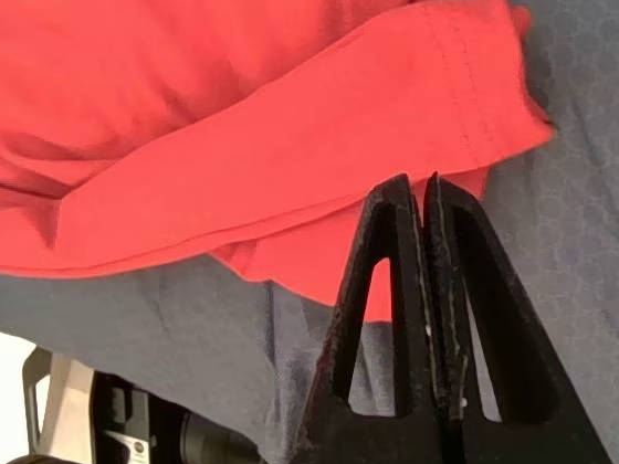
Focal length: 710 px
<question>In this picture, how far from the camera is the spot at x=180, y=270?
A) 30 centimetres
B) 17 centimetres</question>
<answer>A)</answer>
<question>Let me know the depth of the spot at x=292, y=217.
A) 43 centimetres
B) 23 centimetres</question>
<answer>B)</answer>
<question>Measure the spot at x=562, y=272 to the spot at x=292, y=217, straight line.
A) 9 centimetres
B) 15 centimetres</question>
<answer>A)</answer>
<question>Let me know the depth of the spot at x=576, y=318.
A) 42 centimetres
B) 79 centimetres
C) 148 centimetres
D) 22 centimetres</question>
<answer>D)</answer>
<question>i need the depth for the spot at x=371, y=111
A) 12 centimetres
B) 20 centimetres</question>
<answer>B)</answer>
<question>What's the camera depth reading for the spot at x=612, y=23?
A) 20 centimetres
B) 31 centimetres</question>
<answer>A)</answer>
<question>Can you tell how far the spot at x=562, y=272 is from the camera?
A) 22 centimetres
B) 11 centimetres
C) 43 centimetres</question>
<answer>A)</answer>
